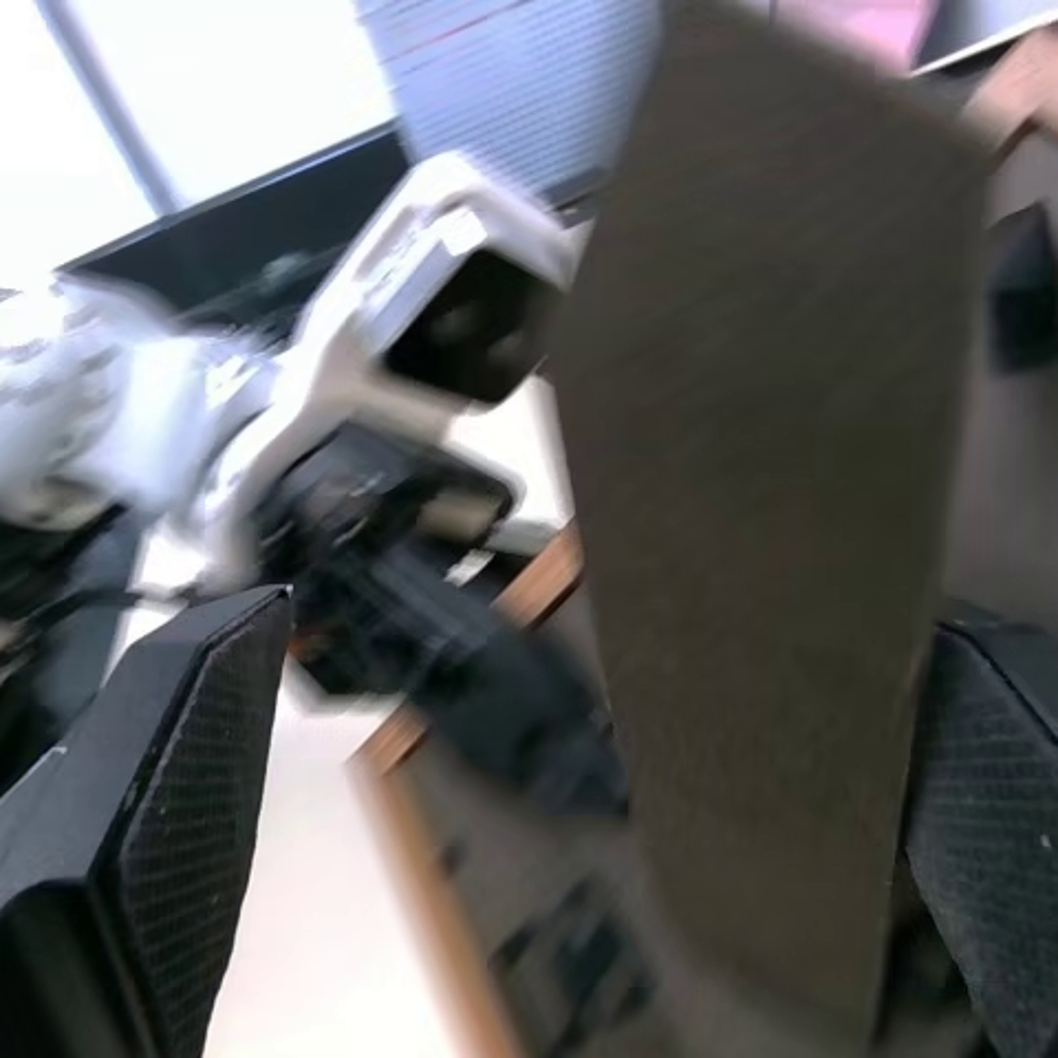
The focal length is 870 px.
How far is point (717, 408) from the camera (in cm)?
7.7
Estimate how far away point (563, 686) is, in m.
0.140
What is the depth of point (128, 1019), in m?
0.063
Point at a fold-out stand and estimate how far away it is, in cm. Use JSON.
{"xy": [763, 488], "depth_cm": 7.9}
